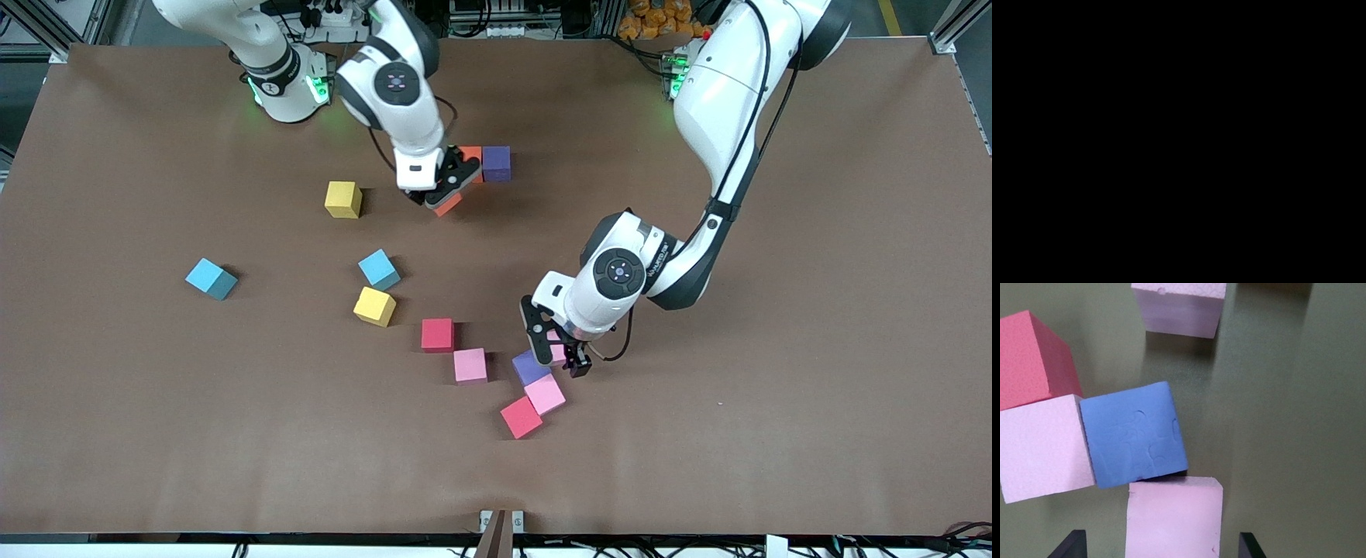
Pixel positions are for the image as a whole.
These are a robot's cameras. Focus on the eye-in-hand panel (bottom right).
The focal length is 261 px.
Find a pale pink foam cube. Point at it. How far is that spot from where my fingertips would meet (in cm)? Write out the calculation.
Where the fingertips would meet: pixel (1163, 545), depth ~ 16.4 cm
Pale pink foam cube: pixel (1174, 530), depth ~ 16.6 cm
Ahead = object depth - fingertip depth = 16.6 - 16.4 = 0.2 cm
Right of the fingertips ~ 0.7 cm
Down from the fingertips ~ -0.9 cm
Distance = sqrt(ahead**2 + right**2 + down**2) = sqrt(0.2**2 + 0.7**2 + (-0.9)**2) = 1.2 cm
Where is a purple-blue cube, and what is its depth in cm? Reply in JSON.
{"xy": [1134, 444], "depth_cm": 16.8}
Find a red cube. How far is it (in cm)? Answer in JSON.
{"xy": [1013, 364], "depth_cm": 17.0}
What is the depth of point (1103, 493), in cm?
22.7
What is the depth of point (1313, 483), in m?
0.219
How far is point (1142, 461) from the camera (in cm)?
16.8
